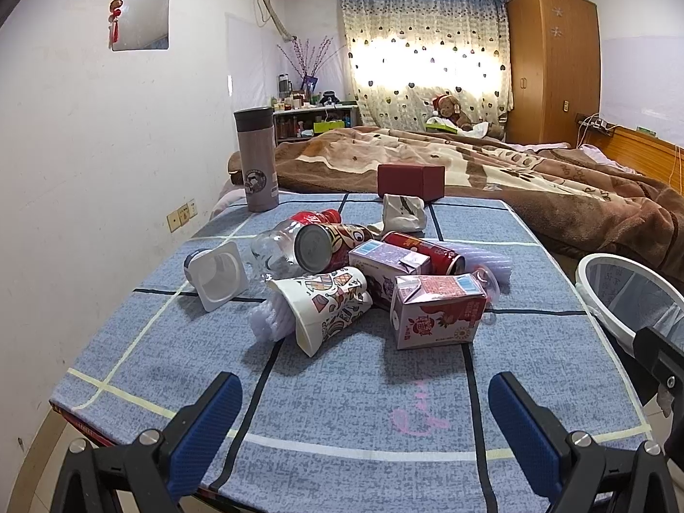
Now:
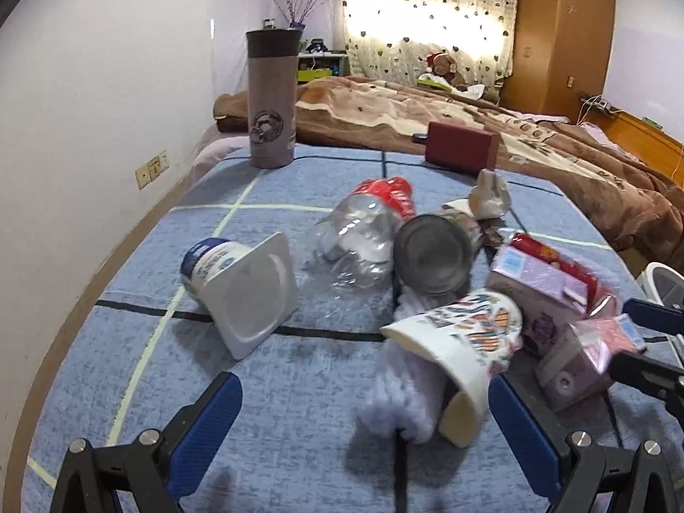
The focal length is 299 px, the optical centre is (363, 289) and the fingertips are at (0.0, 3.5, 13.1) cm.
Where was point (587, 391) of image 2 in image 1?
[416, 328]
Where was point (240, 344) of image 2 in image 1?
[210, 303]
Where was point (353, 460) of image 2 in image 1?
[247, 357]
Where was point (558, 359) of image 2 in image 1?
[392, 305]
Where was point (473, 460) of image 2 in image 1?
[317, 366]
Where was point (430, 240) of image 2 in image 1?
[310, 240]
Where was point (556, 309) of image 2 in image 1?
[392, 272]
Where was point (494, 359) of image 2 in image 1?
[320, 294]
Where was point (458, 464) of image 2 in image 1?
[306, 366]
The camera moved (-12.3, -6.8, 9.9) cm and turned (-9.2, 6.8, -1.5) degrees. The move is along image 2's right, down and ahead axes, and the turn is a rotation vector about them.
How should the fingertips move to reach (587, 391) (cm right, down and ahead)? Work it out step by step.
Match in image 1: (416, 328)
Lens distortion: too large to triangulate
Depth ≈ 13.2 cm
Right of the camera ≈ 13.2 cm
Down from the camera ≈ 6.0 cm
From the fingertips = (right, down, depth) − fingertips = (13.2, 6.0, 13.2) − (0.0, 3.5, 13.1) = (13.2, 2.5, 0.1) cm
Between the fingers? no
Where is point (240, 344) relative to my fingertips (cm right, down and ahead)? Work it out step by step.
Match in image 1: (210, 303)
Lens distortion: significant, but it mostly cancels in the depth
Without the rotation = (210, 303) rotated by (9.2, -6.8, 1.5) degrees = (161, 249)
Shift in y = 249 − 344 = -95 px
Pixels from centre = 249 − 289 = -40 px
Depth = (focal length × move down − pixels from centre × move ahead) / shift = (299 × (-6.8) − (-40) × 9.9) / (-95) = (-2033.2 − (-396)) / (-95) = -1637.2 / (-95) = 17.2 cm
Right of the camera ≈ -7.6 cm
Down from the camera ≈ 3.4 cm
From the fingertips = (right, down, depth) − fingertips = (-7.6, 3.4, 17.2) − (0.0, 3.5, 13.1) = (-7.6, -0.1, 4.1) cm
Between the fingers? no
